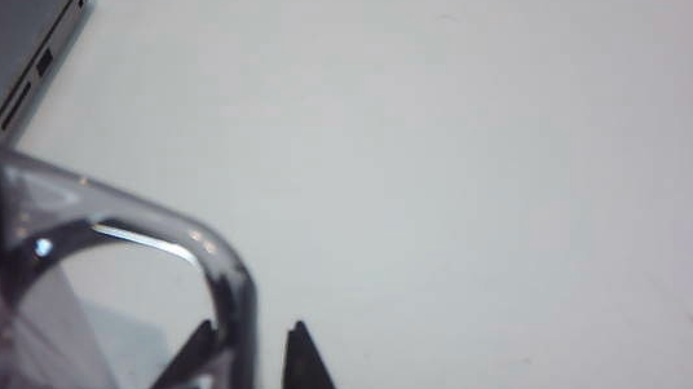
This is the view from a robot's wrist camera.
[request] what's the side-to-side gap from the fingers to the squared handle at column 225, row 284
[reply] Left 0.017 meters.
[request] How far to go forward till I'm level with the squared handle at column 225, row 284?
[reply] 0.059 meters.
